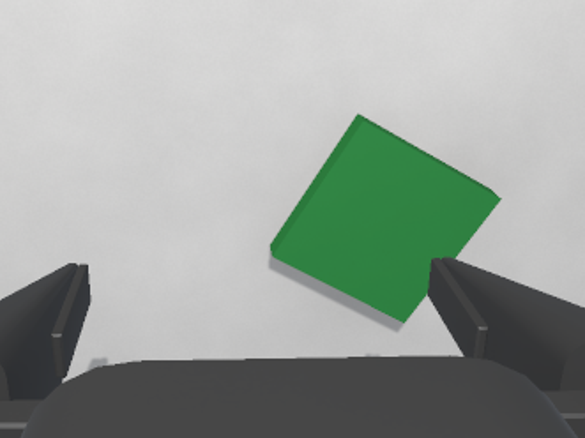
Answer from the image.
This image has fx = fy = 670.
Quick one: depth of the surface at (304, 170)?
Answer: I'd estimate 21.2 centimeters.
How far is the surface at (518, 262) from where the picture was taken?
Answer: About 23.6 centimeters.
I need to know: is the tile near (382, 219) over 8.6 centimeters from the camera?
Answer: yes
